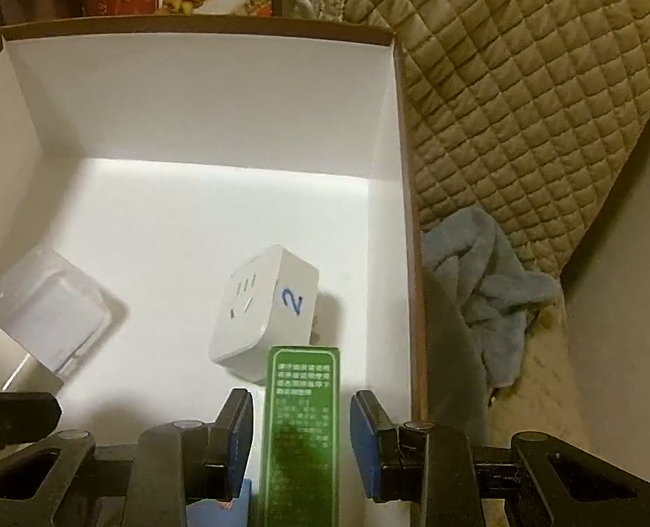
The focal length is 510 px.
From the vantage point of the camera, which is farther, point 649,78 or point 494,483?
point 649,78

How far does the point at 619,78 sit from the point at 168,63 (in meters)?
0.465

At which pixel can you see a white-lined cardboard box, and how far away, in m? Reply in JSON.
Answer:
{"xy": [200, 96], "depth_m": 0.300}

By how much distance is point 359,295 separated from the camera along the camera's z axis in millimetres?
299

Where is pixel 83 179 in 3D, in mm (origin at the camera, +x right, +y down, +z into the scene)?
(-168, -60, 334)

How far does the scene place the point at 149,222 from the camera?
31.8 cm

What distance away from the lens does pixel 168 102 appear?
0.303 meters

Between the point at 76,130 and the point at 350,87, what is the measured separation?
18.8 cm

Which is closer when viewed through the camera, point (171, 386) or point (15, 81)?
point (171, 386)

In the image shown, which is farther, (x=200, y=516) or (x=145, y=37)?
(x=145, y=37)

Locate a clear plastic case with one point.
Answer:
(46, 312)

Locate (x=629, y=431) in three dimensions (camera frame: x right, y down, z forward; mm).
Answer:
(434, 233, 620)

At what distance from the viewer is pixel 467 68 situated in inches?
19.23

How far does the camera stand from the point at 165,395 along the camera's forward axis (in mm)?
254

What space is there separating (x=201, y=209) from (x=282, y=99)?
8.8 cm

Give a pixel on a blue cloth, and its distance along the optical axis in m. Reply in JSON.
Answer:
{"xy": [492, 291], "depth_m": 0.565}

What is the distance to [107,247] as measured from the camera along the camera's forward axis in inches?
11.96

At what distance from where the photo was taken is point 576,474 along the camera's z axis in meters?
0.075

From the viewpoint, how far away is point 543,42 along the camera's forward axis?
1.525ft

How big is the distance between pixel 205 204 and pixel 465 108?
1.069ft

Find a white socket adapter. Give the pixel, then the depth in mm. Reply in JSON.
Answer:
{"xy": [266, 312], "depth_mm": 228}

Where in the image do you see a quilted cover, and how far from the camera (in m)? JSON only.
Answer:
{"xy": [506, 55], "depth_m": 0.478}

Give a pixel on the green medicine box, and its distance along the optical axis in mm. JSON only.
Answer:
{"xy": [302, 444], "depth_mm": 190}
